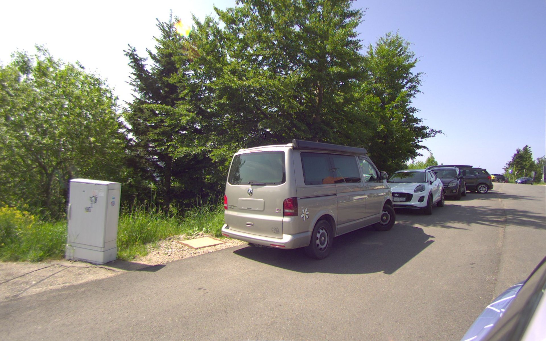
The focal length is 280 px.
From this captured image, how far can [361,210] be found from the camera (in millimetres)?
5912

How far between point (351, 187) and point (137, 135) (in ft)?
33.9

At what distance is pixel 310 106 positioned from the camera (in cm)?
1007

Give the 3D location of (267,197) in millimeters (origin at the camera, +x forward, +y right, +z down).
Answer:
(4634, -28, 482)

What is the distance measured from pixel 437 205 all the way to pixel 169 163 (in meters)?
11.6

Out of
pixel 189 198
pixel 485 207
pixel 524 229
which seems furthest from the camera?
pixel 189 198

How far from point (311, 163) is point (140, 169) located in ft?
29.6

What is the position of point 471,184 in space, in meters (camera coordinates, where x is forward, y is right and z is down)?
(18.03, 12.89, 1.06)

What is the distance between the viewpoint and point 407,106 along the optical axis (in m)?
17.3

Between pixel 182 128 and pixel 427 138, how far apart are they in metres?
14.7

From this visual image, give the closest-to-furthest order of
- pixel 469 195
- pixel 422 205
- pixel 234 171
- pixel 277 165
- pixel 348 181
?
pixel 277 165
pixel 234 171
pixel 348 181
pixel 422 205
pixel 469 195

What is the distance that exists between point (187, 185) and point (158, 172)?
2889 mm

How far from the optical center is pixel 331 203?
503 centimetres

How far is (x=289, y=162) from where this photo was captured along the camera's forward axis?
4561 millimetres

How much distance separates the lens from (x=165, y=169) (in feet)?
41.7

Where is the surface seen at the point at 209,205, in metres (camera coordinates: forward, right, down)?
(7.56, -1.60, 0.99)

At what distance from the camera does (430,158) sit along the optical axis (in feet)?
182

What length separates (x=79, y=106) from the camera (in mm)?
9399

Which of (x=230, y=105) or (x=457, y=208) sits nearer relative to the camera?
(x=230, y=105)

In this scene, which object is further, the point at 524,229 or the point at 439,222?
the point at 439,222

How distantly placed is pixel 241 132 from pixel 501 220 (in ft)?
29.7

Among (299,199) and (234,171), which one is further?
(234,171)

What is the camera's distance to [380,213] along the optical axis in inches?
264
